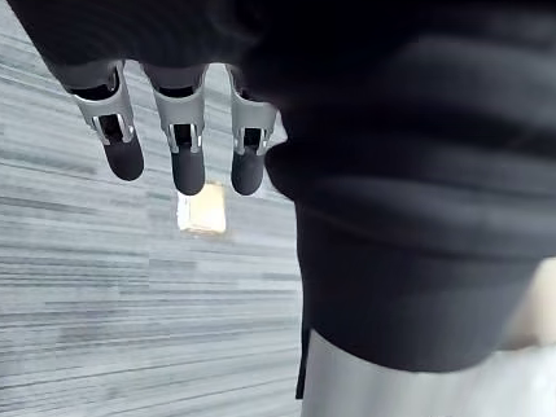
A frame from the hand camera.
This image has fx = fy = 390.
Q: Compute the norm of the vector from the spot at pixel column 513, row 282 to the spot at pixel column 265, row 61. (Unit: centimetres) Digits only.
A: 5.7
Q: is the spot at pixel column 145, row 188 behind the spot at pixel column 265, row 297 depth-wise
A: no
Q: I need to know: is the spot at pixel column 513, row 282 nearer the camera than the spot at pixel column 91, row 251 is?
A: yes
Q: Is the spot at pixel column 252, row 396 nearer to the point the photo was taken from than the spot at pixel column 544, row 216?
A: no
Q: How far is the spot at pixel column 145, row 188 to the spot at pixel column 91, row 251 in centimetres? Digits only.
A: 14.2
